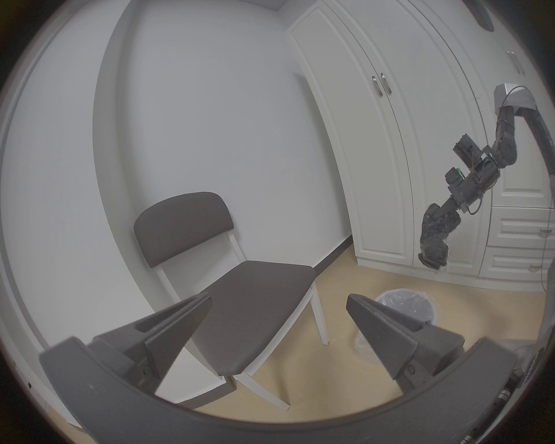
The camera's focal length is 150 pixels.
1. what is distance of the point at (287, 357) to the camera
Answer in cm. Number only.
54.0
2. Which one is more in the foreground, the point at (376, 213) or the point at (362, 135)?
point at (362, 135)
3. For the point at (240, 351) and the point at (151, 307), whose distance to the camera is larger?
point at (151, 307)
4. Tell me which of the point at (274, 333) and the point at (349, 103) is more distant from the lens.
point at (349, 103)
